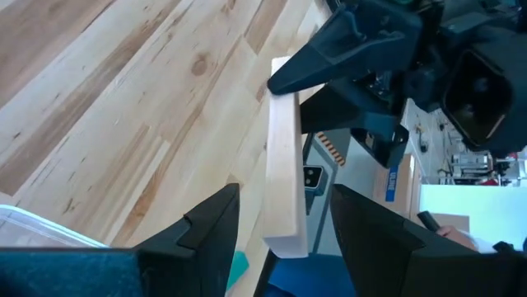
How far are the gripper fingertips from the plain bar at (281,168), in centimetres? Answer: 2 centimetres
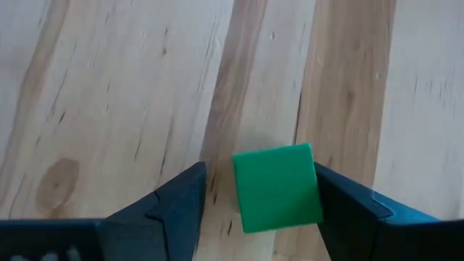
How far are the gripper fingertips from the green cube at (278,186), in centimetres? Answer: 2 centimetres
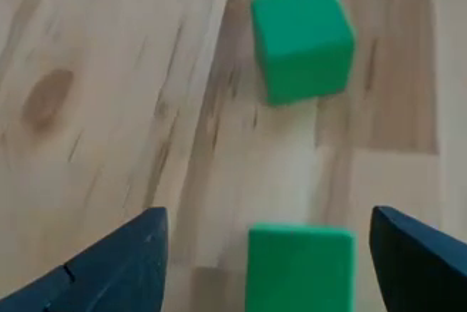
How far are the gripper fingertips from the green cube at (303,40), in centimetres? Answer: 7 centimetres
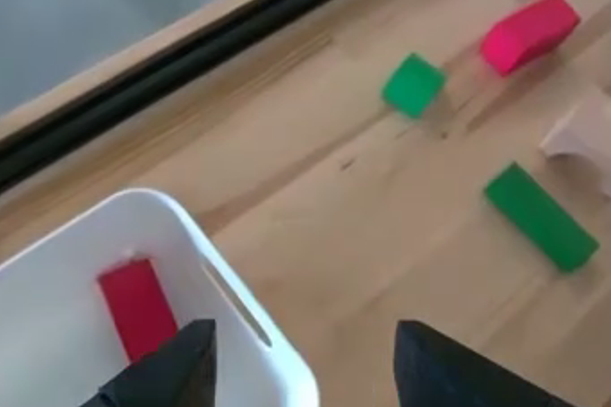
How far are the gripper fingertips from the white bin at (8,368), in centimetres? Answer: 26 centimetres
